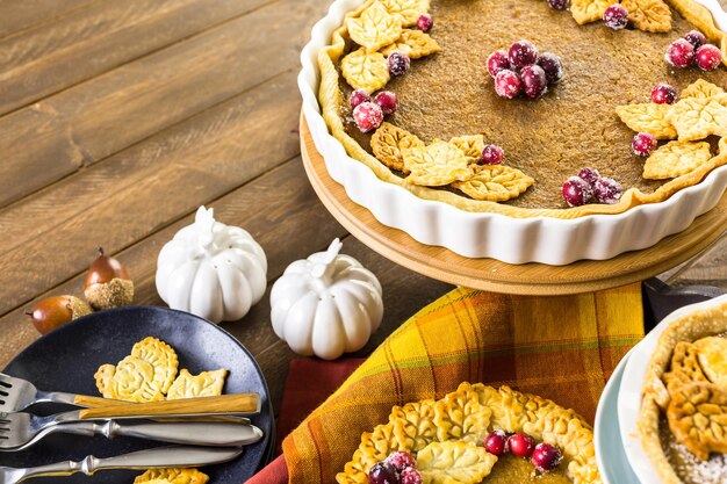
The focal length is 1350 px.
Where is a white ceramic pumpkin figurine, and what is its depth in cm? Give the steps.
Pixel: (326, 304)
Edges: (273, 327), (379, 283)
Apparent span = sqrt((379 - 273)^2 + (327 - 283)^2) = 115 px
True span ≈ 7.7 cm
Distance from the camera = focal length * true span / apparent span = 1350 * 7.7 / 115 = 90.4 cm
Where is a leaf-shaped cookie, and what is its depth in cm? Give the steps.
Pixel: (495, 183)
Edges: (453, 186), (534, 180)
Apparent span = sqrt((534 - 453)^2 + (186 - 180)^2) = 81 px
True span ≈ 5.0 cm
Distance from the camera = focal length * true span / apparent span = 1350 * 5.0 / 81 = 83.3 cm
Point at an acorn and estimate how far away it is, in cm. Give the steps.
Pixel: (57, 312)
Edges: (30, 319), (87, 303)
Apparent span = sqrt((87 - 30)^2 + (319 - 303)^2) = 59 px
True span ≈ 4.0 cm
Distance from the camera = focal length * true span / apparent span = 1350 * 4.0 / 59 = 91.5 cm
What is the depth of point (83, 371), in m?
0.879
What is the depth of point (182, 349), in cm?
88.4
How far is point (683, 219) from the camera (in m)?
0.809
